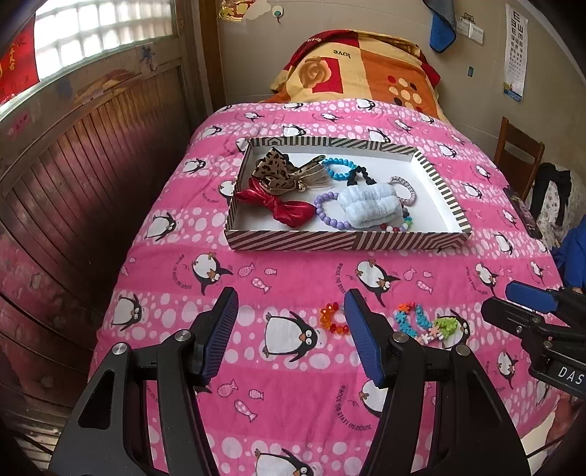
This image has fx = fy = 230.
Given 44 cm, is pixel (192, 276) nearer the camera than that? yes
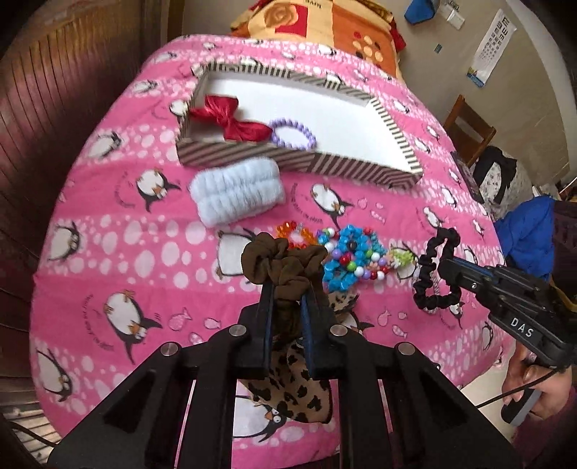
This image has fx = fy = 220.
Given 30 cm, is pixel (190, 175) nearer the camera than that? yes
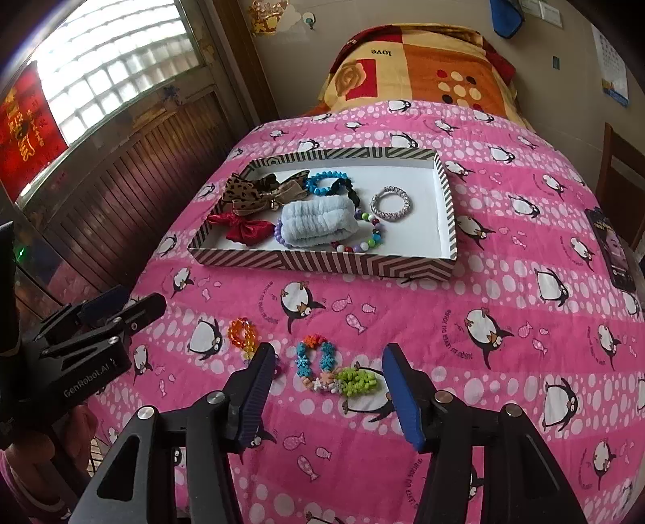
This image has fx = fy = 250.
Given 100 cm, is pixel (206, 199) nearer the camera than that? yes
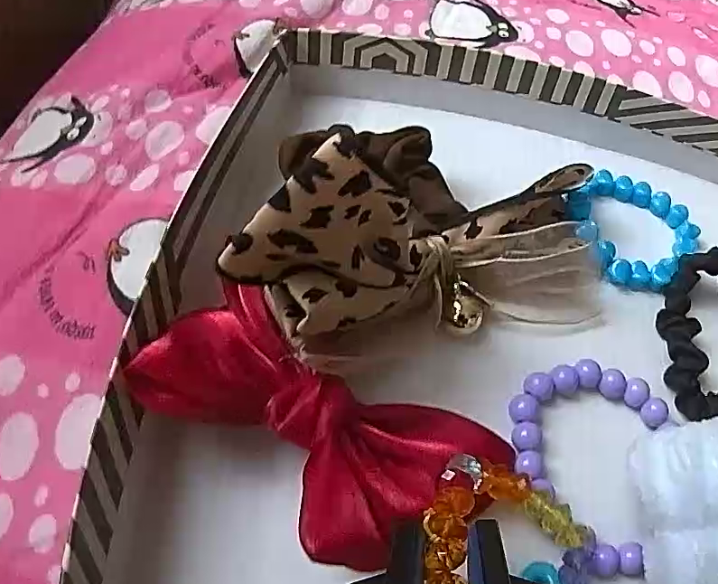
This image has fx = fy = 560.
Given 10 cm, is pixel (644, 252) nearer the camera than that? no
